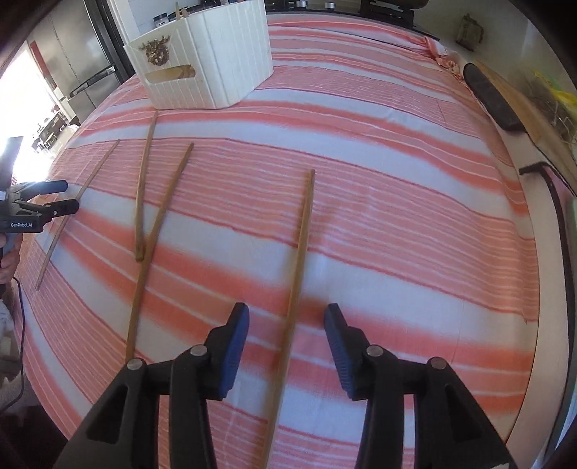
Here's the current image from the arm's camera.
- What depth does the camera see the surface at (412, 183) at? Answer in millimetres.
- 152 millimetres
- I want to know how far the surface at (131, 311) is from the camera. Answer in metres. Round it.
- 0.13 metres
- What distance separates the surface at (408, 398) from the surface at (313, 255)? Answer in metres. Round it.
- 0.11 metres
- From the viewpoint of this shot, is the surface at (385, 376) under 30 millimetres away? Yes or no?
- no
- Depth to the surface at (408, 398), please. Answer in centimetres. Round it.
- 10 centimetres
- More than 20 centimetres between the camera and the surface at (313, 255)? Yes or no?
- no
